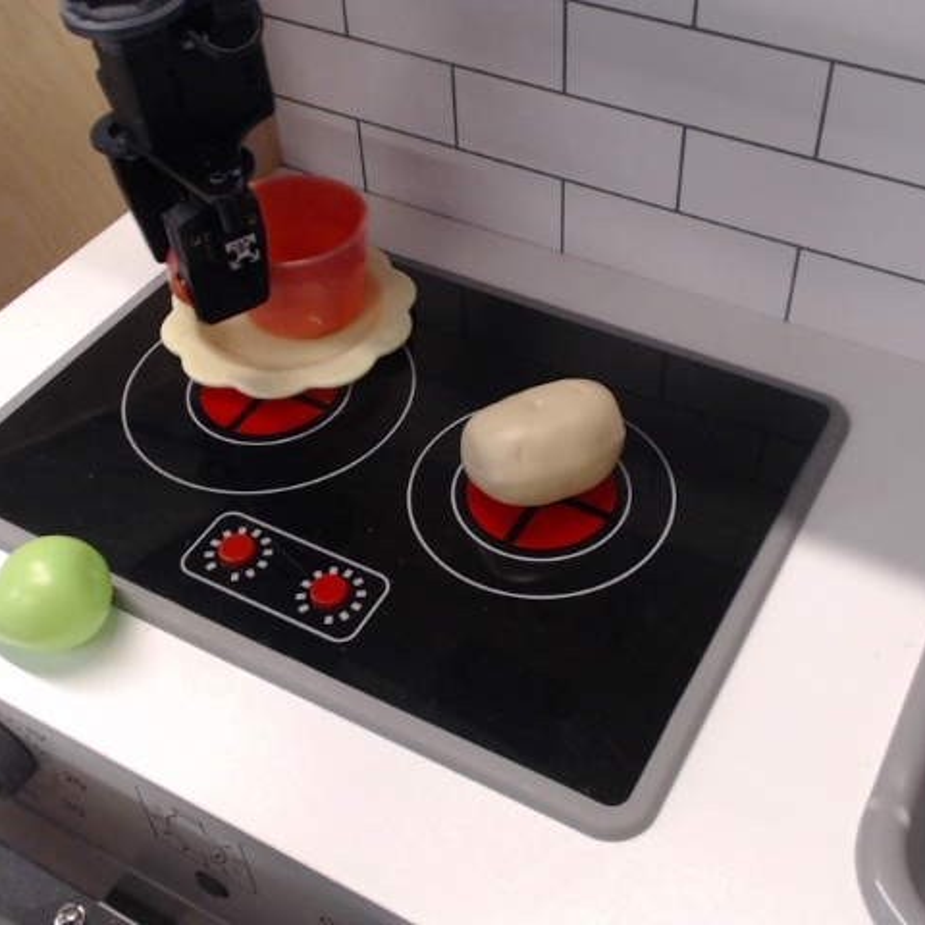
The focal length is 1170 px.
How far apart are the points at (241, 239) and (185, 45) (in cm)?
6.1
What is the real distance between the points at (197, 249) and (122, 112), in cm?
5.1
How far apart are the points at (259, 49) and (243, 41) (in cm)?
0.6
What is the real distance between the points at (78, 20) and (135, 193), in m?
0.088
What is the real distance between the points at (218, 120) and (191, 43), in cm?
2.9
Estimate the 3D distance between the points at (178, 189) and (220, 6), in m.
0.064
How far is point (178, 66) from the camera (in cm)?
36.7
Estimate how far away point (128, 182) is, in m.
0.424
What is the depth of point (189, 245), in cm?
38.4
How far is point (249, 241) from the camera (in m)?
0.380
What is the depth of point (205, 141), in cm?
38.4
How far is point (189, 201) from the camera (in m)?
0.393
